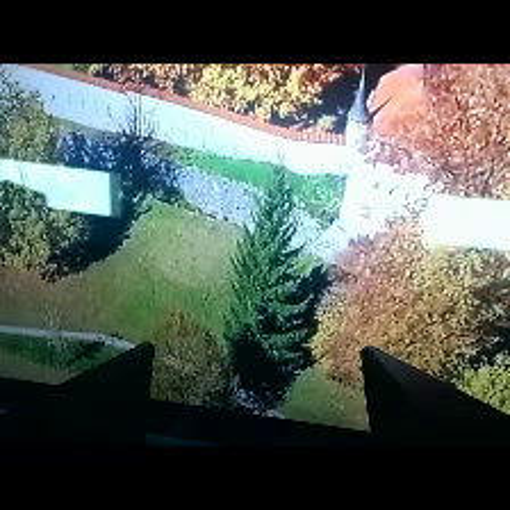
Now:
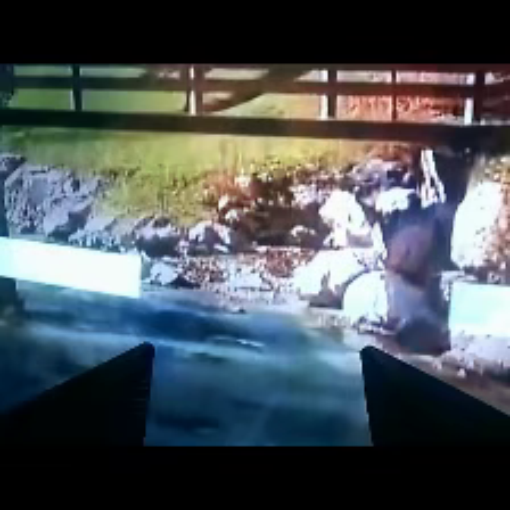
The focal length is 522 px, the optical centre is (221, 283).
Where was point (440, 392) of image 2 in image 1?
on the gripper
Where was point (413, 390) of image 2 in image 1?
on the gripper
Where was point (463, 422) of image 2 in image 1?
on the gripper
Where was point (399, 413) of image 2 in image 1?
on the gripper
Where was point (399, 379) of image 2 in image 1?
on the gripper
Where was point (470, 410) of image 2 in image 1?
on the gripper
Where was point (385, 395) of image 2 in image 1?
on the gripper
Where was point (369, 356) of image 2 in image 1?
on the gripper
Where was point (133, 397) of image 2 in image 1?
on the gripper
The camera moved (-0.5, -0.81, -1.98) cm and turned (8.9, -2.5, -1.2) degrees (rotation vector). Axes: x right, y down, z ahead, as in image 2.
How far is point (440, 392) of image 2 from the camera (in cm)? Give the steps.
Same point in image 1: it moves with the camera, so can't triangulate
Depth ≈ 12.7 cm
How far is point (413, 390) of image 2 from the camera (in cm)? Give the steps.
Same point in image 1: it moves with the camera, so can't triangulate
Depth ≈ 12.8 cm
